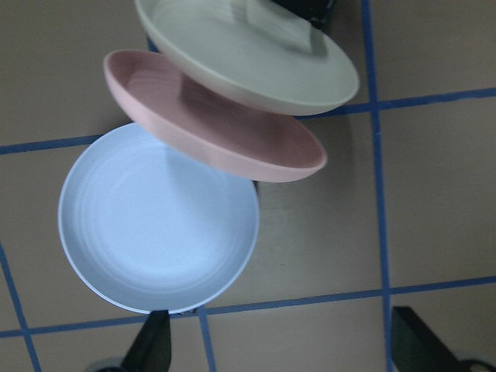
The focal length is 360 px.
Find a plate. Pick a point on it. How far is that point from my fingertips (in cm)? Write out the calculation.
Where the fingertips would meet: pixel (277, 316), depth ≈ 16.0 cm
Plate: pixel (159, 226), depth ≈ 41.9 cm
Ahead = object depth - fingertip depth = 41.9 - 16.0 = 25.9 cm
Right of the fingertips ≈ -11.8 cm
Down from the fingertips ≈ -1.2 cm
Total distance = √(ahead² + right² + down²) = √(25.9² + (-11.8)² + (-1.2)²) = 28.5 cm
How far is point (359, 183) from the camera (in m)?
0.44
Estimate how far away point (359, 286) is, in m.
0.47
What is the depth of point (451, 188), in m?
0.44
